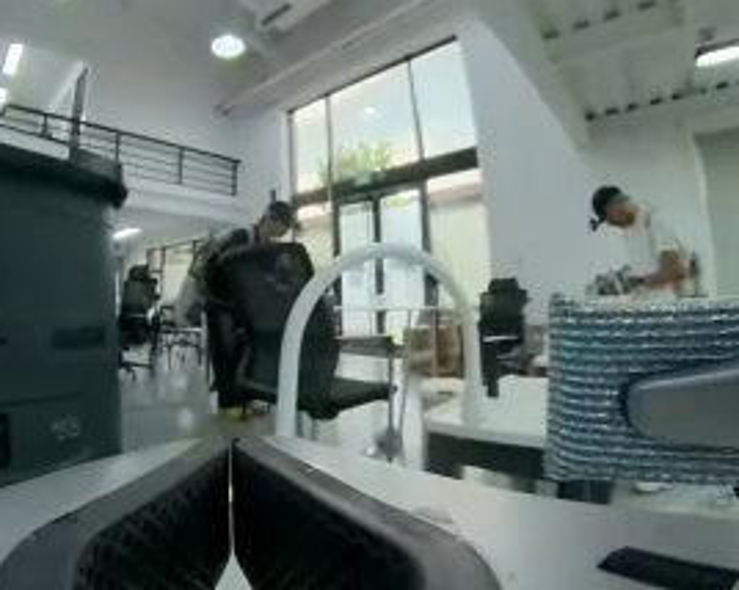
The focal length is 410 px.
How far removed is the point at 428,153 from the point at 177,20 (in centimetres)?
399.8

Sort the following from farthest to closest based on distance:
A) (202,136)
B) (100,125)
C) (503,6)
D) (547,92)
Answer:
(202,136) > (100,125) > (547,92) > (503,6)

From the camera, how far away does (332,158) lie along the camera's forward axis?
6.079 meters

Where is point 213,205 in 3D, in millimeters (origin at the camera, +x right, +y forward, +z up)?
(-2349, 6020, 1378)

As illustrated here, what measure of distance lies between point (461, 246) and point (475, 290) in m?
0.540

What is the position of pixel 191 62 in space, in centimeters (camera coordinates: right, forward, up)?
(-258.5, 545.4, 366.6)

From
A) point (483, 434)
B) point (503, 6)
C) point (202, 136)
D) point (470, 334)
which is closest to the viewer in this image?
point (470, 334)

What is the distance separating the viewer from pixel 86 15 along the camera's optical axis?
394.7cm

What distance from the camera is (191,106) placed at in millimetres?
5633

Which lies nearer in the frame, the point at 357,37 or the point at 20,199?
the point at 20,199

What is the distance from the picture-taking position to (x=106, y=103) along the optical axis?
4.565 metres

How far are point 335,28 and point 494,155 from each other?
2795 millimetres

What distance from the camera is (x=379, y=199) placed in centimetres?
569.7

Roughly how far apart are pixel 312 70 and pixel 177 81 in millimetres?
2106

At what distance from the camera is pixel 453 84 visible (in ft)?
16.712

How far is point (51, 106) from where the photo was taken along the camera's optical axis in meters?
4.175

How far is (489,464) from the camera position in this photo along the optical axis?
1041mm

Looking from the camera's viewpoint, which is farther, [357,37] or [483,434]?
[357,37]

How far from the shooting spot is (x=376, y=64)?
18.191 ft

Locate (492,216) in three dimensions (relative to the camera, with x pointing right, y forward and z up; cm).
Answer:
(138.2, 480.2, 84.2)

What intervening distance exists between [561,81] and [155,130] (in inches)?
202.74

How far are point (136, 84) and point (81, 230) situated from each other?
583.1 cm
